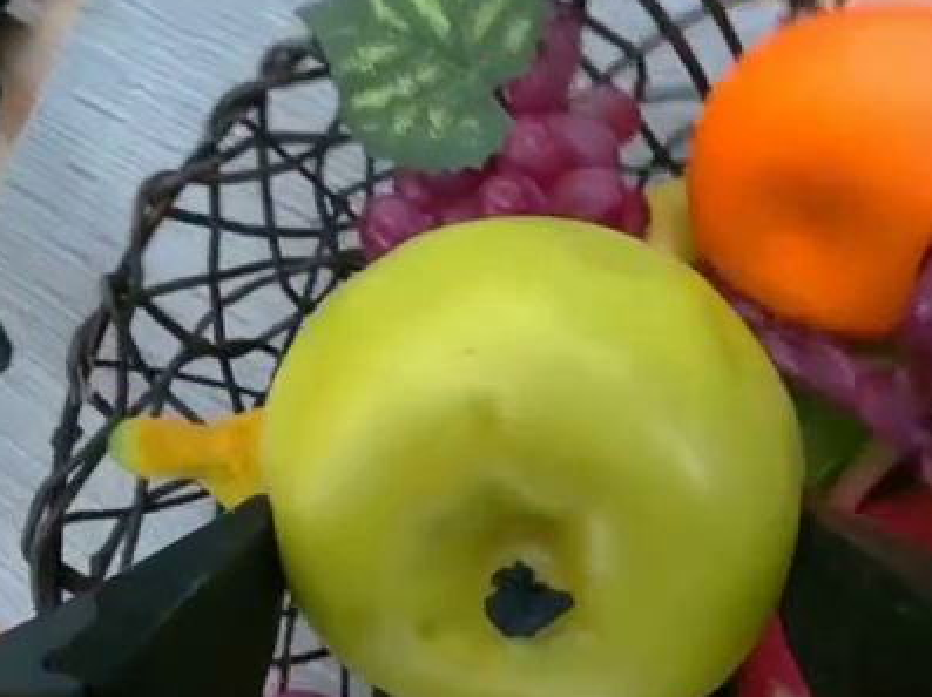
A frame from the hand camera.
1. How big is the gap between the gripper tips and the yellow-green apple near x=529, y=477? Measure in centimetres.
2.5 centimetres
